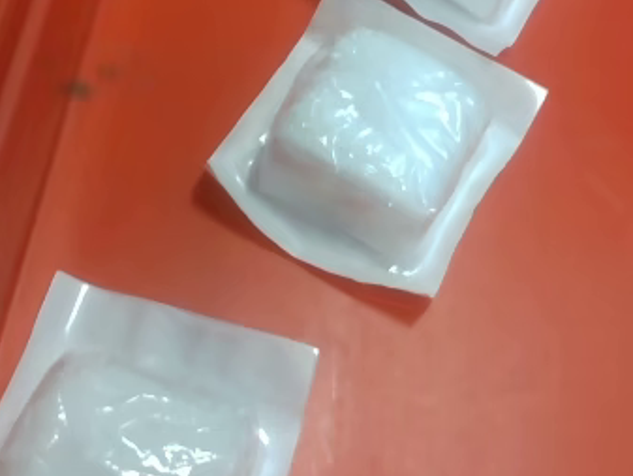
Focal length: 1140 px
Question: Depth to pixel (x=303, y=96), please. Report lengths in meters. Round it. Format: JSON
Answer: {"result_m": 0.30}

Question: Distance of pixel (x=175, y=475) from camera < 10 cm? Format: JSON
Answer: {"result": false}

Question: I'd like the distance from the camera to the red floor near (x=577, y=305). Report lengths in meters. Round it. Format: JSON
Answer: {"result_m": 0.31}

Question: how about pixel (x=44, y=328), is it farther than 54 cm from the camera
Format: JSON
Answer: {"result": false}

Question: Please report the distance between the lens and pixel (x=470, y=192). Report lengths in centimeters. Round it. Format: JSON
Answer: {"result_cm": 32}

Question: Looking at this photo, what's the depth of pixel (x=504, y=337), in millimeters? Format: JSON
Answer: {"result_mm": 305}

